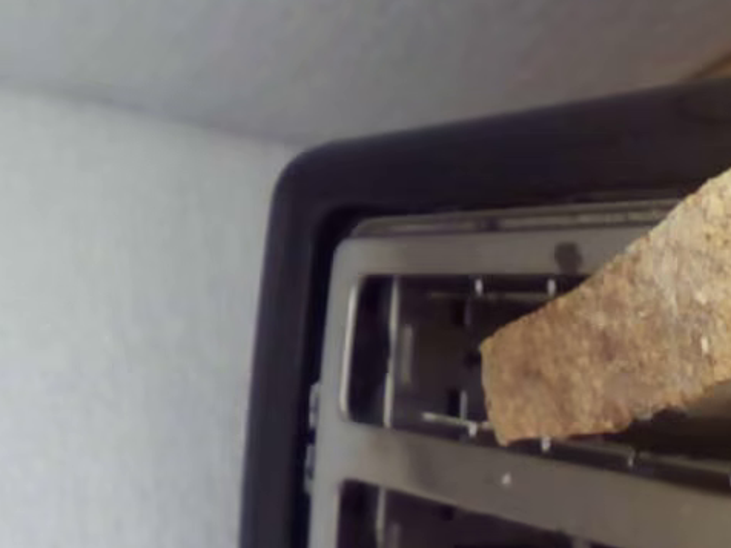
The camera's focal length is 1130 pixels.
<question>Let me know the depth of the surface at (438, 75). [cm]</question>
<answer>60.3</answer>
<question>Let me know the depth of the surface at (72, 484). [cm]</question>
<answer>50.8</answer>
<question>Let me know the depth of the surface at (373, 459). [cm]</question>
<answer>41.4</answer>
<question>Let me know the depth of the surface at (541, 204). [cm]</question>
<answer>36.8</answer>
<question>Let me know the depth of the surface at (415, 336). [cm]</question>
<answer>41.8</answer>
